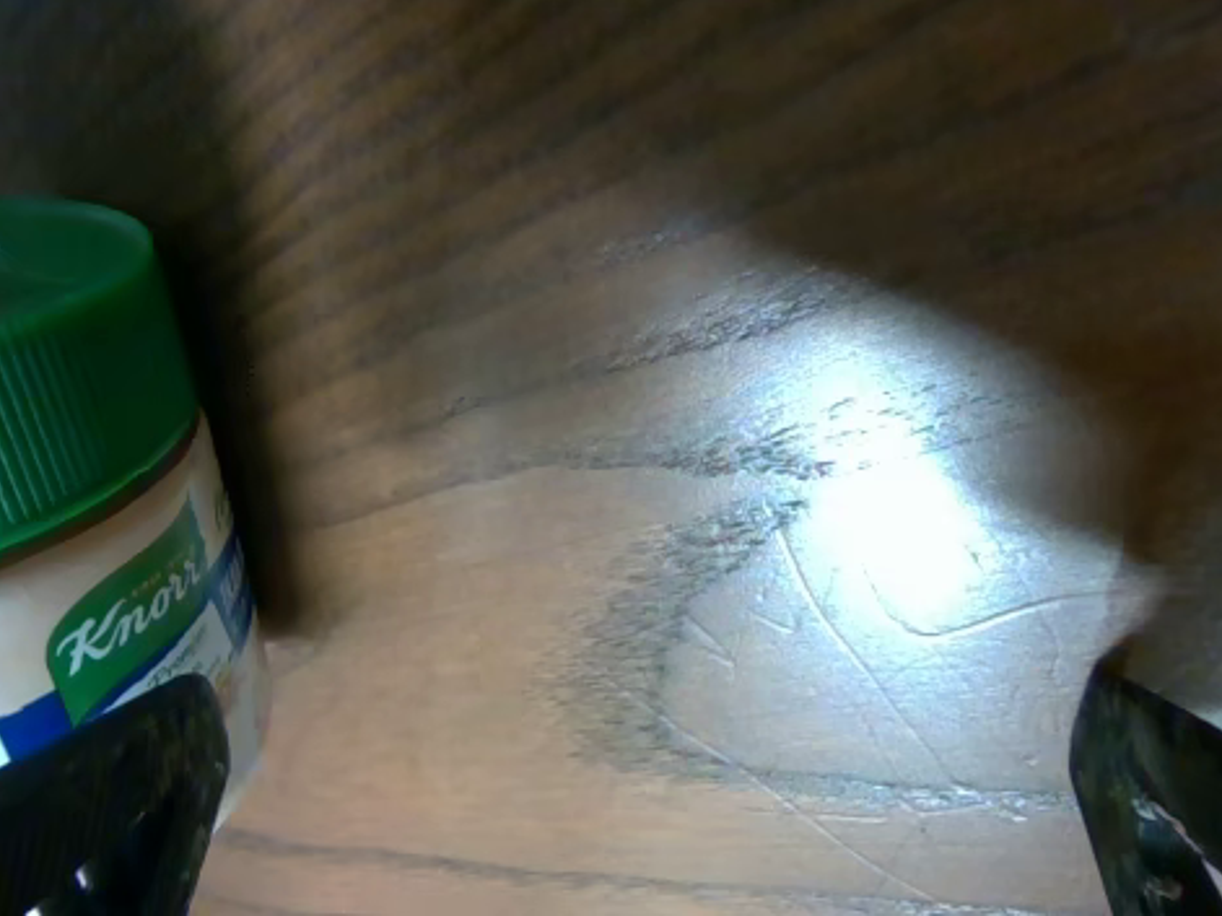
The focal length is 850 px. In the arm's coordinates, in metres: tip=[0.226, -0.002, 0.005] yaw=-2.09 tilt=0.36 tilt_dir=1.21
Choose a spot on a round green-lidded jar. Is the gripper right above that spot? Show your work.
Round green-lidded jar: pixel (32, 587)
Spot straight below the gripper: (694, 636)
Error right in the picture ≈ -0.059 m
Error up in the picture ≈ 0.022 m
Picture right, in the arm's axes = (cos(yaw), sin(yaw)) = (cos(-2.09), sin(-2.09)) = (-0.496, -0.868)
Picture up, in the arm's axes = (-sin(yaw), cos(yaw)) = (0.868, -0.496)
Move = error right · picture right + error up · picture up = -0.059 · (-0.496, -0.868) + 0.022 · (0.868, -0.496) = (0.048, 0.040) m
New position = tip + move = (0.226, -0.002) + (0.048, 0.040) = (0.274, 0.038) m
Distance to move = √(0.048² + 0.040²) = 0.062 m
Lined up (within 0.02 m)? 0.062 ≥ 0.02, so no
